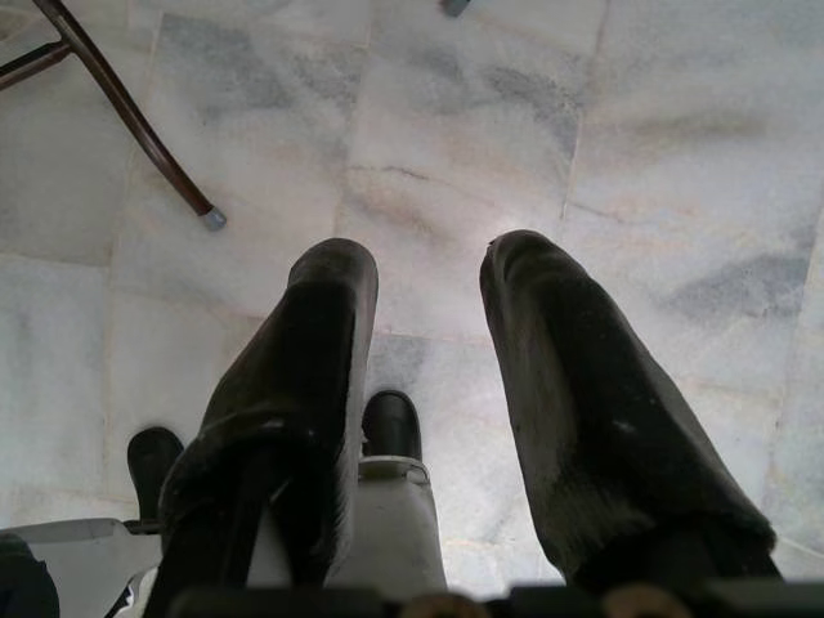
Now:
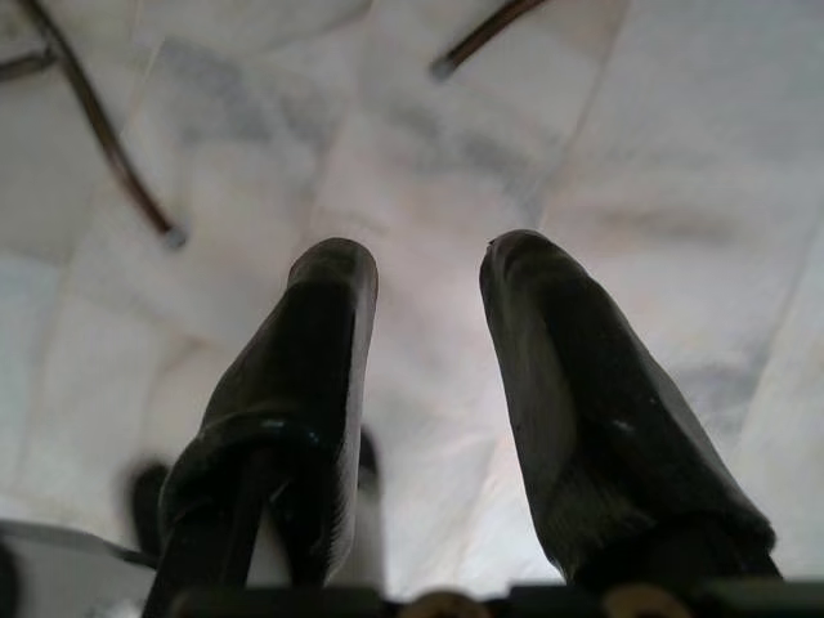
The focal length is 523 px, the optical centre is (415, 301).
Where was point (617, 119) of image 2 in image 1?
[634, 28]
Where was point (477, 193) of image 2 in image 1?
[508, 124]
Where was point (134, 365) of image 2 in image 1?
[196, 351]
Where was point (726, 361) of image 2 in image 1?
[775, 249]
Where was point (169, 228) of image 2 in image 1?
[208, 209]
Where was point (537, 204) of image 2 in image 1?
[570, 125]
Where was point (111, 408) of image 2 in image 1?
[181, 398]
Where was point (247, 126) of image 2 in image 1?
[267, 93]
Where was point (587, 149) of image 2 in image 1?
[610, 64]
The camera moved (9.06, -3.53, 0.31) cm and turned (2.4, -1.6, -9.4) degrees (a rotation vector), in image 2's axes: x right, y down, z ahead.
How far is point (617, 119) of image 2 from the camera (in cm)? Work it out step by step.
Match in image 1: (634, 28)
Lens distortion: small
With the camera's turn undone = (634, 28) rotated by (-2.4, 1.6, 9.4) degrees = (687, 92)
Parallax in x = 687 - 617 = 70 px
Pixels from centre = 687 - 415 = 272 px
Depth = (focal length · move right - pixels from centre · move ahead) / parallax = (523 · 9.06 - 272 · 0.31) / 70 = (4738.38 - 84.32) / 70 = 4654.06 / 70 = 66.5 cm
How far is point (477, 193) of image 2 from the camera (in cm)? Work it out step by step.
Match in image 1: (508, 124)
Lens distortion: small
With the camera's turn undone = (508, 124) rotated by (-2.4, 1.6, 9.4) degrees = (548, 166)
Parallax in x = 548 - 477 = 71 px
Pixels from centre = 548 - 415 = 133 px
Depth = (focal length · move right - pixels from centre · move ahead) / parallax = (523 · 9.06 - 133 · 0.31) / 71 = (4738.38 - 41.23) / 71 = 4697.15 / 71 = 66.2 cm
